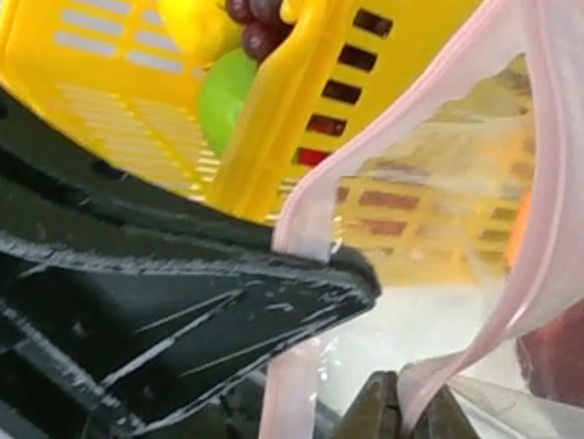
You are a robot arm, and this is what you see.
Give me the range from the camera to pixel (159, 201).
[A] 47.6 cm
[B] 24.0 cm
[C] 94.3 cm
[B] 24.0 cm
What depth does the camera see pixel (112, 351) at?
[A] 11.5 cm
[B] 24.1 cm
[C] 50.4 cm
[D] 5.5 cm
[B] 24.1 cm
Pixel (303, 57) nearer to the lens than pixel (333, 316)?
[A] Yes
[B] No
[B] No
